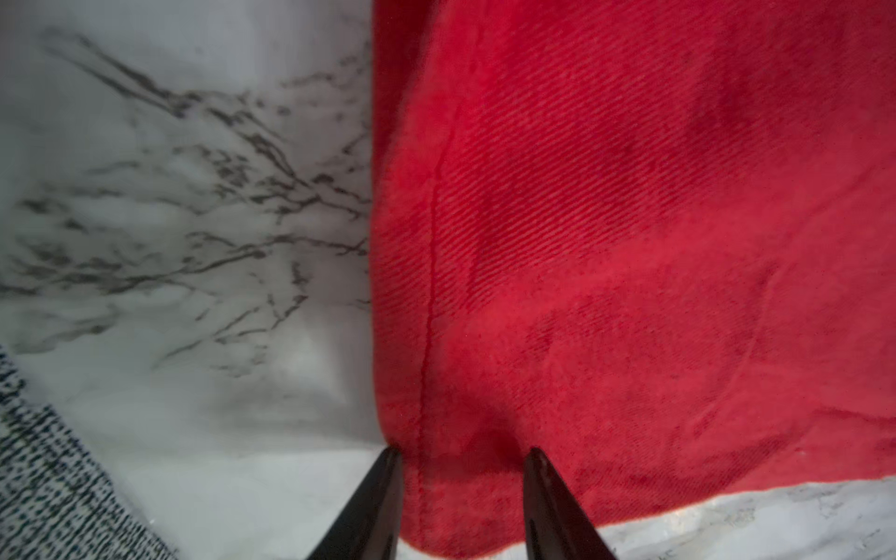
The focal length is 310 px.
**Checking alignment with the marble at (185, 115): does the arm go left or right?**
Left for the marble at (185, 115).

